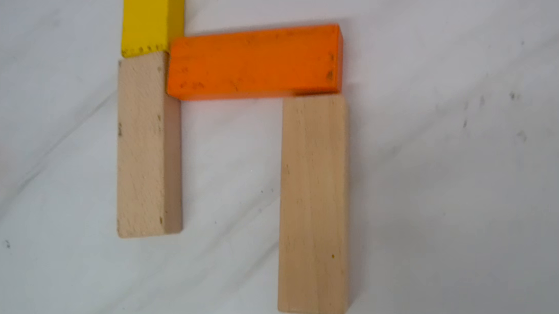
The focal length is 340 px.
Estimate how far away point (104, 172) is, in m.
0.194
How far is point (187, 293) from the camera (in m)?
0.173
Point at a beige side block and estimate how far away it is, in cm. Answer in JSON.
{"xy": [313, 205], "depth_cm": 14.7}
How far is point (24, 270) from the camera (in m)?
0.200
